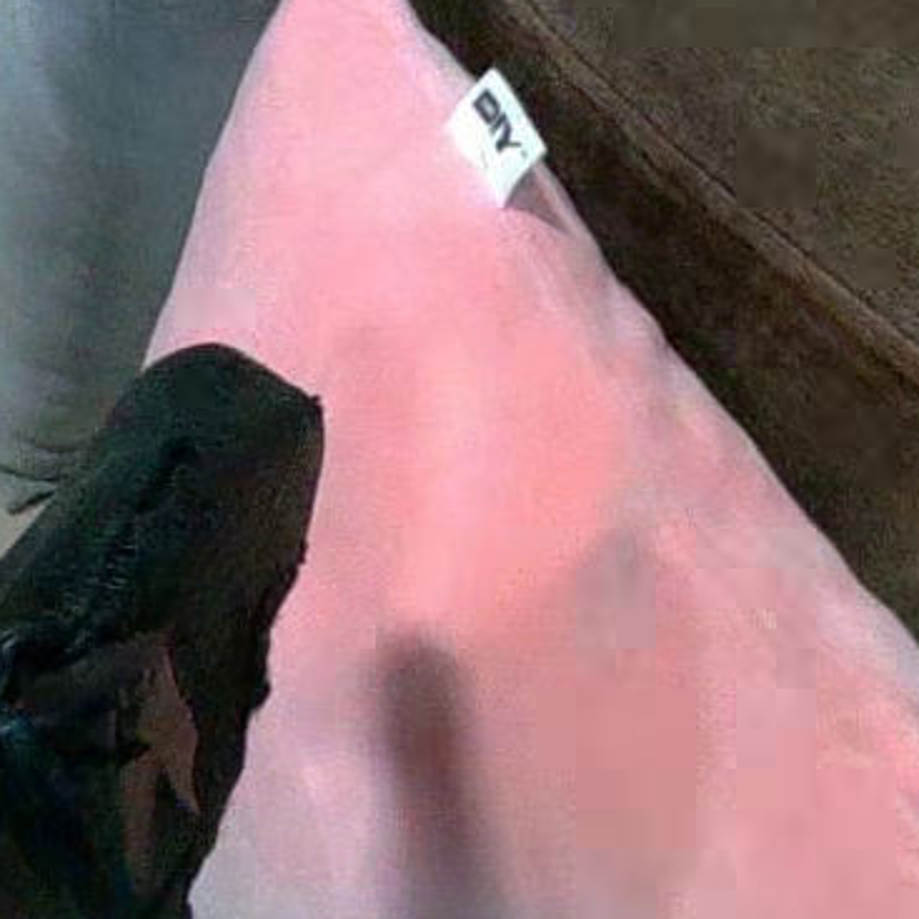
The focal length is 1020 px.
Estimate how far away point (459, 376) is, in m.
0.185
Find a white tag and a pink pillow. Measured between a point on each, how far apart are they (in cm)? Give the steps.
White tag: at (489, 126), depth ≈ 21.0 cm
Pink pillow: at (589, 689), depth ≈ 15.1 cm
Offset in the image plane ≈ 9.7 cm
Depth offset = 21.0 - 15.1 = 5.9 cm
Total distance = √(offset in the image plane² + depth offset²) = √(9.7² + 5.9²) = 11.4 cm
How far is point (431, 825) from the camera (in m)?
0.153
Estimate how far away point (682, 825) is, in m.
0.141
